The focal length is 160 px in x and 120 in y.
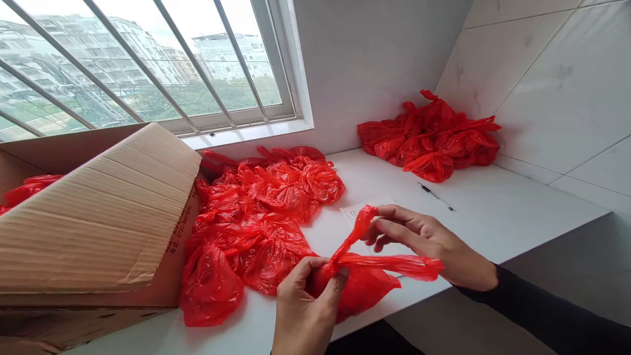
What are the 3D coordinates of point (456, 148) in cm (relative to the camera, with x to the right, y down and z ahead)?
(44.6, -12.0, 49.9)

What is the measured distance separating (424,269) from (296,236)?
0.931 ft

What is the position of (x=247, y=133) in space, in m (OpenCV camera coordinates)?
(-0.276, -0.240, 0.683)

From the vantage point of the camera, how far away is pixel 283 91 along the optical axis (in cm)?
65.3

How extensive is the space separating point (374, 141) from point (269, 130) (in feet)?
1.452

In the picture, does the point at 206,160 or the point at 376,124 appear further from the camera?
the point at 376,124

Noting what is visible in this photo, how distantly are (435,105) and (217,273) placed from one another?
0.853 meters

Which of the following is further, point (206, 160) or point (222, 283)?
point (206, 160)

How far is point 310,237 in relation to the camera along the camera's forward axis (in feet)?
1.442

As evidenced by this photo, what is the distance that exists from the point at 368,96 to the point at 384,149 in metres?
0.307

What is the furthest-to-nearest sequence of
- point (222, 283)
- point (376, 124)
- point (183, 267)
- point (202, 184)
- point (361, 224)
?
1. point (376, 124)
2. point (202, 184)
3. point (183, 267)
4. point (222, 283)
5. point (361, 224)

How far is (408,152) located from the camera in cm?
52.1

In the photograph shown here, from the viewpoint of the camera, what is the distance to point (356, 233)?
194 millimetres

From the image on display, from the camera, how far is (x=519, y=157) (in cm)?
49.3

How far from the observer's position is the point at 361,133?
25.35 inches

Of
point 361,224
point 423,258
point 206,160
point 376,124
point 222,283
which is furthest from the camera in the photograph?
point 376,124

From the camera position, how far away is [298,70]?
1.674 feet

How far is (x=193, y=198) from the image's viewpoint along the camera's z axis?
0.457 metres

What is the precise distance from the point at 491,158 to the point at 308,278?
2.403ft

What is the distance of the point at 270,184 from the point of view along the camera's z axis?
1.664 ft

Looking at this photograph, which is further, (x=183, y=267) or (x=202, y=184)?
(x=202, y=184)

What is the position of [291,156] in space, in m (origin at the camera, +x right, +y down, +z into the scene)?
(-0.084, -0.099, 0.596)

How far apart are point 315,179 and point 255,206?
0.629 feet
